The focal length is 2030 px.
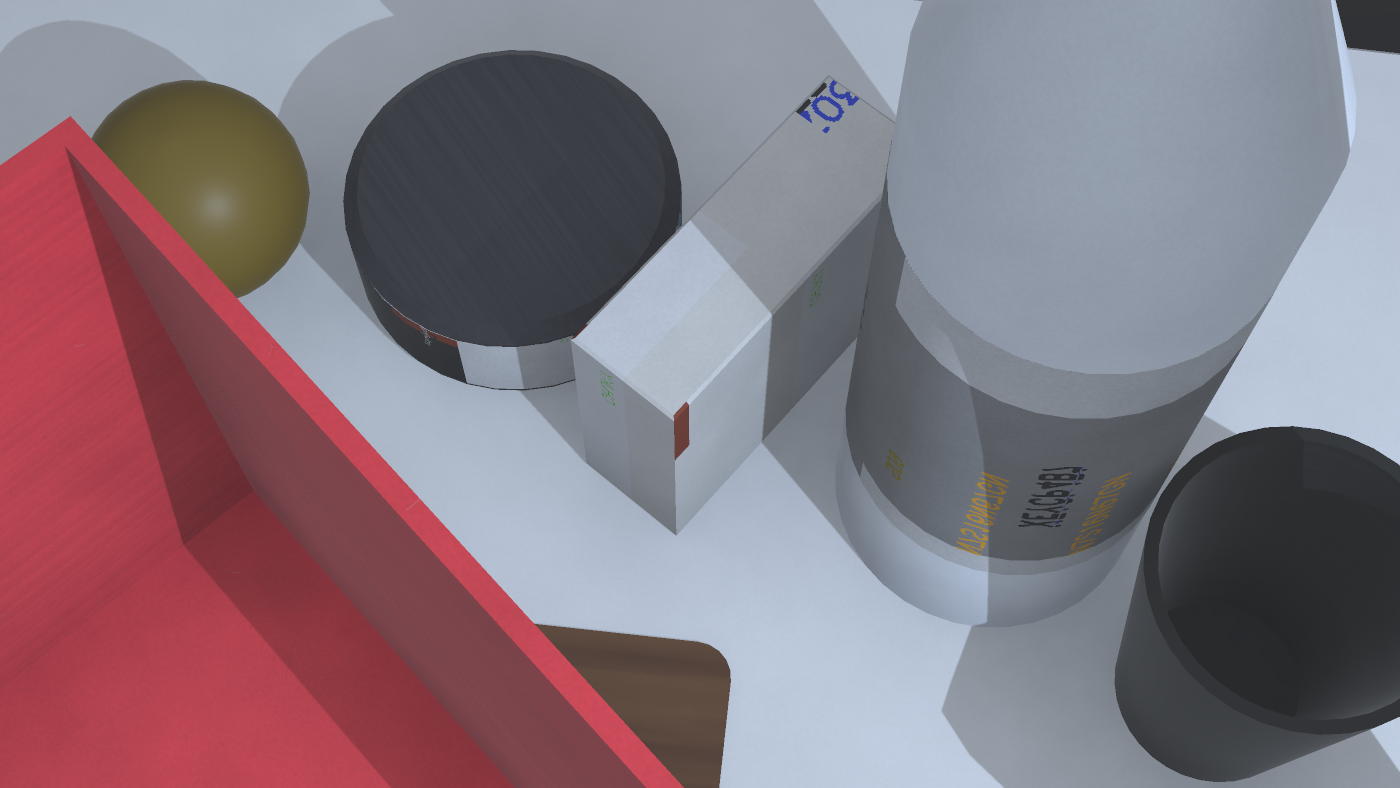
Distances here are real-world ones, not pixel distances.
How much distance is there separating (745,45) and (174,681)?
230 millimetres

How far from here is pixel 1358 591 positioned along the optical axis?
1.492 feet

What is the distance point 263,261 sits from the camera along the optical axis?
50.4 cm

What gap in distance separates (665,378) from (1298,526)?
0.15 m

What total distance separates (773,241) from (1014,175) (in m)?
0.14

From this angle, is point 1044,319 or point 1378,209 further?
point 1378,209

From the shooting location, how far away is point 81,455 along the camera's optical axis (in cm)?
43.6

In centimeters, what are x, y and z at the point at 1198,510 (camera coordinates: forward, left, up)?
(44.7, -10.9, -2.6)

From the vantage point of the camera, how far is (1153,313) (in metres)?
0.34

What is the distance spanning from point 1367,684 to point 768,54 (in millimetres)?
236

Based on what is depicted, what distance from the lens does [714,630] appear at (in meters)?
0.50

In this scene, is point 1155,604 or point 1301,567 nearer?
point 1155,604

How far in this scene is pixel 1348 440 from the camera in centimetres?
42.8

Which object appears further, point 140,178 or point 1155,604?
point 140,178

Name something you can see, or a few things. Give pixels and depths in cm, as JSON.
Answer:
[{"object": "box", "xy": [736, 310], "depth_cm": 45.0}, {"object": "ball", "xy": [214, 174], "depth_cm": 48.8}]

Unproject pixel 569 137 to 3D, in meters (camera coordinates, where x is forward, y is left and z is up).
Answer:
(0.514, 0.033, 0.065)

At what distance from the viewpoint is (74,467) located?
43.8cm

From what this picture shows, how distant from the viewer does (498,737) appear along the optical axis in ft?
1.42
